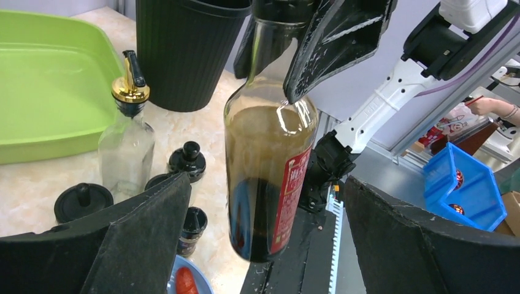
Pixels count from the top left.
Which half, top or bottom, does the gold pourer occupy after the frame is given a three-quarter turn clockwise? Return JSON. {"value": "bottom"}
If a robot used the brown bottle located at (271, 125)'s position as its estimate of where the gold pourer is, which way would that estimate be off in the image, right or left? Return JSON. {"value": "right"}
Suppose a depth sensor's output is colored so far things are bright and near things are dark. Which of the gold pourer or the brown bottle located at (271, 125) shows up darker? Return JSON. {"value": "the brown bottle"}
